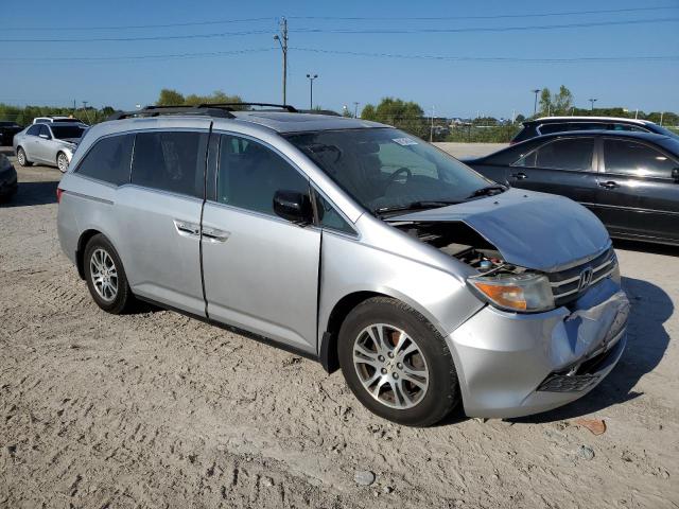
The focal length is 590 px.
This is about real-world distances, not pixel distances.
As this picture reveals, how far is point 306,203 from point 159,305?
6.28 feet

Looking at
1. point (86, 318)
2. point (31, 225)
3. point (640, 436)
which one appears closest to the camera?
point (640, 436)

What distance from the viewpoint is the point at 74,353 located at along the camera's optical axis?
14.7ft

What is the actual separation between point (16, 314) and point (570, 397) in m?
4.68

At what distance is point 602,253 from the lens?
3721 mm

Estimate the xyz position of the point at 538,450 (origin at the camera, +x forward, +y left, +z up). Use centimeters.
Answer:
(321, -108, -107)

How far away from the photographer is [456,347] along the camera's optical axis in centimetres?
307

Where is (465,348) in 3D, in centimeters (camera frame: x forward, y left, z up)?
(304, -65, -48)

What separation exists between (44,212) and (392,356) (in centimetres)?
956

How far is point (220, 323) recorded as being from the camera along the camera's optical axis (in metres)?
4.30

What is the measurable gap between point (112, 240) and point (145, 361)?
116 centimetres

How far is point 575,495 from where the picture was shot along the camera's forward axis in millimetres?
2838

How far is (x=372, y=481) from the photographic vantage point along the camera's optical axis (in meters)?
2.96

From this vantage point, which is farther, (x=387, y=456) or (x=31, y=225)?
(x=31, y=225)

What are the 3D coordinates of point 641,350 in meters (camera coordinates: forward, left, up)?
(4.43, -2.27, -0.72)

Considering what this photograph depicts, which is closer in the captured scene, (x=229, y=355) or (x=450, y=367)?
(x=450, y=367)

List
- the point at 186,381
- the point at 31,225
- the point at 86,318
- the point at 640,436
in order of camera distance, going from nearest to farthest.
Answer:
the point at 640,436, the point at 186,381, the point at 86,318, the point at 31,225

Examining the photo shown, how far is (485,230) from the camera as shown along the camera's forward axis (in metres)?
3.30

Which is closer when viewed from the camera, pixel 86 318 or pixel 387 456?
pixel 387 456

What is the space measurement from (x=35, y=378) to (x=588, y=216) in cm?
400

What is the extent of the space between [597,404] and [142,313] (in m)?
3.80

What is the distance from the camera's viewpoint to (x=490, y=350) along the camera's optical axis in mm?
3000

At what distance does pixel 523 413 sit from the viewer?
10.3ft
